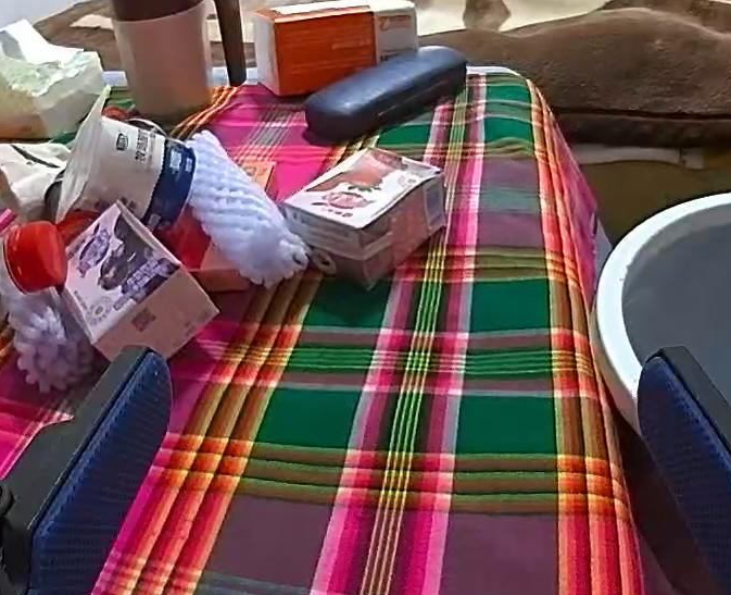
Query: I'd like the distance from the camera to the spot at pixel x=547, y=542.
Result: Roughly 20.5 cm from the viewpoint.
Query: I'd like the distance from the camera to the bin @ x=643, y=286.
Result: Roughly 33.3 cm from the viewpoint.
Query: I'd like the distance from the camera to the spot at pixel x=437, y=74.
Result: Roughly 50.6 cm from the viewpoint.
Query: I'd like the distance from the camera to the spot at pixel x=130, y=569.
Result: Roughly 20.7 cm from the viewpoint.
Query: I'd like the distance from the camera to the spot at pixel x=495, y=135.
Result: Roughly 45.1 cm from the viewpoint.
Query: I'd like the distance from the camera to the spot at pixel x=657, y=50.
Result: Roughly 67.2 cm from the viewpoint.
